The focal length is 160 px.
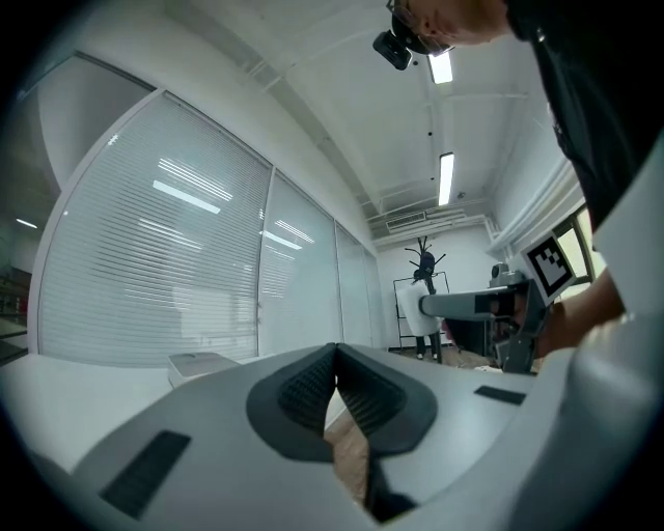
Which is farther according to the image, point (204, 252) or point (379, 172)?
point (379, 172)

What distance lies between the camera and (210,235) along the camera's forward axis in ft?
2.273

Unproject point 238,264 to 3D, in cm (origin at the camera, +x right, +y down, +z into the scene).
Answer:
(-53.0, -0.1, 81.0)

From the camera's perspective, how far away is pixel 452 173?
1.595m

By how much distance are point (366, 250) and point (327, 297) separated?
1.743 metres

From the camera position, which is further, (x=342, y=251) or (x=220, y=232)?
(x=342, y=251)

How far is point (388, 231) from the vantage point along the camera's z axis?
354.7 centimetres

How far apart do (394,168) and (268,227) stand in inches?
93.82

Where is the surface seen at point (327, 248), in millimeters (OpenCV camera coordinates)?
(-50, -186, 1711)

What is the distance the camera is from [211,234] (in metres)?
0.697

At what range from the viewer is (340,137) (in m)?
1.725

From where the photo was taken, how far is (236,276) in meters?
0.787

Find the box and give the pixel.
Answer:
(202, 363)

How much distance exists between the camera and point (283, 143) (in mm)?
1359

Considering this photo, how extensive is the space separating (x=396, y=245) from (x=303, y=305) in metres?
2.984

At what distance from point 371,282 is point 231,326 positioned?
254.7cm

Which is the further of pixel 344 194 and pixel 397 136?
pixel 344 194

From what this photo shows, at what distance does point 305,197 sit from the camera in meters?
1.535
